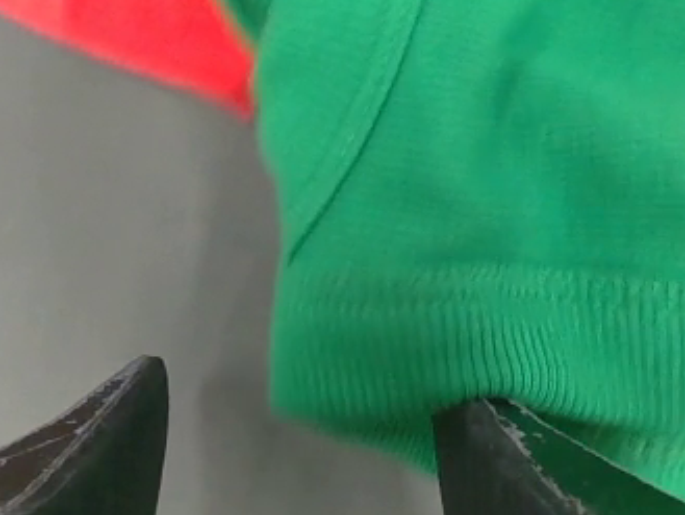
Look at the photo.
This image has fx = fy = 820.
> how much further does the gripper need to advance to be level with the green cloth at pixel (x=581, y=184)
approximately 1.7 cm
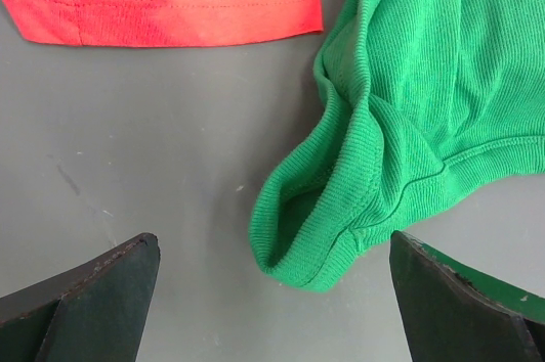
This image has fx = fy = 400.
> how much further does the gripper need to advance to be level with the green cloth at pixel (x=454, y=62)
approximately 9.4 cm
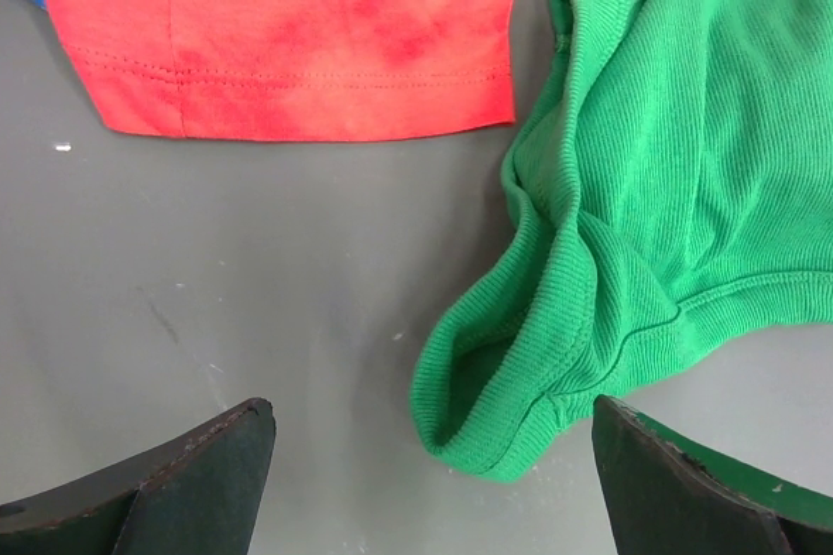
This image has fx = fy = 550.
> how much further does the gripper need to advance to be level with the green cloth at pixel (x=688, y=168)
approximately 9.2 cm
